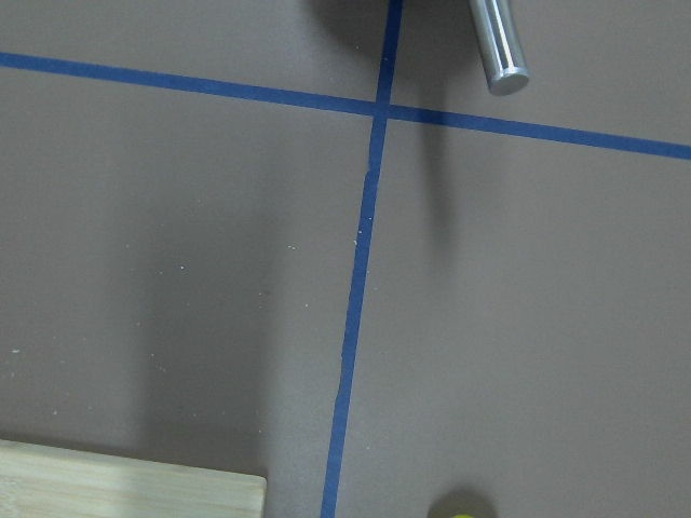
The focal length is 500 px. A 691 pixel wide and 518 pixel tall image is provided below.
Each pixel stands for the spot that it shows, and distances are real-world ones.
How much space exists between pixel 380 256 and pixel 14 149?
10.59 inches

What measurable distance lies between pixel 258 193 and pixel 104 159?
0.364 feet

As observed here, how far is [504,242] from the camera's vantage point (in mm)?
358

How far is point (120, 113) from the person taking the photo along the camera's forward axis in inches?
13.85

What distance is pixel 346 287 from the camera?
35.6 centimetres

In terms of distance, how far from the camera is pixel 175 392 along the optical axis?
1.159 feet

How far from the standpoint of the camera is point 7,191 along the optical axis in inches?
13.79

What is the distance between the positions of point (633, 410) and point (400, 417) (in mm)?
169

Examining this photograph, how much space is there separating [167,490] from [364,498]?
13.6 centimetres

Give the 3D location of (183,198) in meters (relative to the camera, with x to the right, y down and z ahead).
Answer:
(-0.116, -0.042, 0.353)

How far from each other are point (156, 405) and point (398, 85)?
285mm

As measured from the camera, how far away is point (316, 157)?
1.164ft

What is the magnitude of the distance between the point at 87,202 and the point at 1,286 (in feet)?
0.279

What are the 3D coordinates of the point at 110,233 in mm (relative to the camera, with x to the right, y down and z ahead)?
(-167, -17, 352)

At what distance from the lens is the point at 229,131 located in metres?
0.354

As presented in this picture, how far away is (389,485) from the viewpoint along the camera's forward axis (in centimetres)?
35.7

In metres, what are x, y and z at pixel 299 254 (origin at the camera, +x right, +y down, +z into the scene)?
(-0.034, -0.002, 0.355)

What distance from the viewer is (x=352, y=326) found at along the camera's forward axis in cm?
35.6
